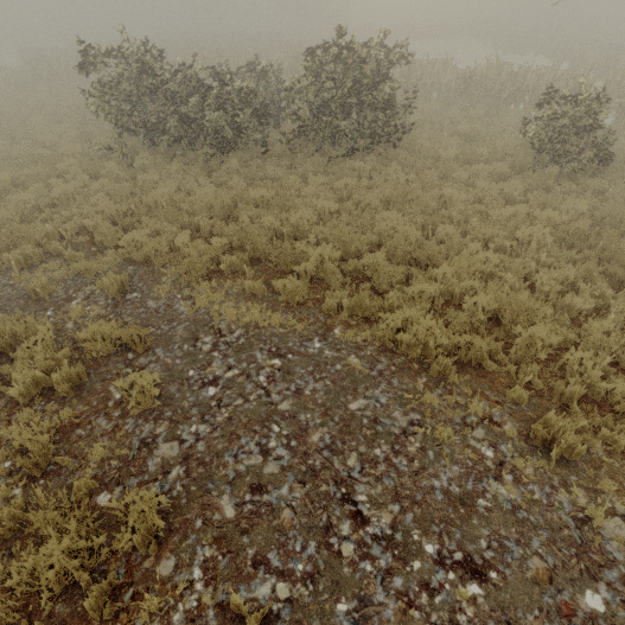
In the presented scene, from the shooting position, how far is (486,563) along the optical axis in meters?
3.86

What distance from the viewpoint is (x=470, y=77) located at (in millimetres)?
17484

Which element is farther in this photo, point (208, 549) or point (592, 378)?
point (592, 378)

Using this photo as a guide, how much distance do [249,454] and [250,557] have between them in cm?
112

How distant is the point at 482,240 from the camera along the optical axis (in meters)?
8.38

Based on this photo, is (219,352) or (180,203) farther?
(180,203)

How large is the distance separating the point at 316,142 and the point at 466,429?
35.7 ft

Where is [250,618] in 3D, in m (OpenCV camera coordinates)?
(-0.52, 2.54, 3.18)

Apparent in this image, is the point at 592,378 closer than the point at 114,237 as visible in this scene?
Yes

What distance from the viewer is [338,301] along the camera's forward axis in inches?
269

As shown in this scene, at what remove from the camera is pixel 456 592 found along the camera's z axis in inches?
145

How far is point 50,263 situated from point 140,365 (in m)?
4.05

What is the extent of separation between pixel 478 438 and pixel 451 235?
14.5ft

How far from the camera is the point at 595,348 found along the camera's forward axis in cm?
589

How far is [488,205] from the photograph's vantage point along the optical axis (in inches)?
378

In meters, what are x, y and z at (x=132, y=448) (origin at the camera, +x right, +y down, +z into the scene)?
(-2.29, 1.72, 4.71)

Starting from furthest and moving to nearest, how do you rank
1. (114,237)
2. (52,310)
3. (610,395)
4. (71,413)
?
(114,237), (52,310), (610,395), (71,413)

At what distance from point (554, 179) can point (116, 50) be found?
1301 centimetres

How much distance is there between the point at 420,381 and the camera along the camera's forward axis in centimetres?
562

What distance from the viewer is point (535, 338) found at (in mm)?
5709

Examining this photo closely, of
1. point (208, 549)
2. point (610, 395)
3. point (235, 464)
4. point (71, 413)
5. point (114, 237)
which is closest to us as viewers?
point (208, 549)

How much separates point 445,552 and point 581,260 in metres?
6.41

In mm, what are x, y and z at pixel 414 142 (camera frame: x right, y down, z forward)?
(3273, -5514, 12433)
